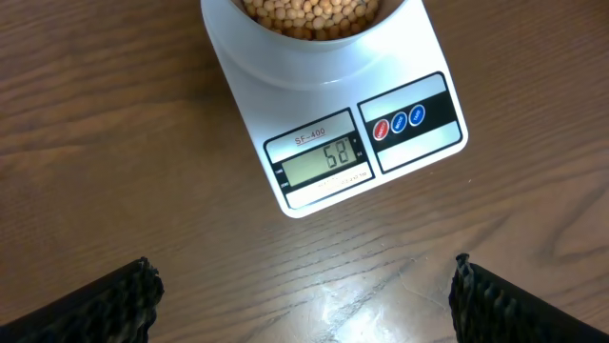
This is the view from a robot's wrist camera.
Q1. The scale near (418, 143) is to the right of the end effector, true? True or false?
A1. True.

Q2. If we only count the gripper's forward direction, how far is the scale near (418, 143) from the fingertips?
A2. Approximately 14.4 cm.

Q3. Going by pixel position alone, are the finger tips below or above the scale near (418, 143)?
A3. Below.

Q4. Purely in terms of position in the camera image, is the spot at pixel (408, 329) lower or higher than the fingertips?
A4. Lower.

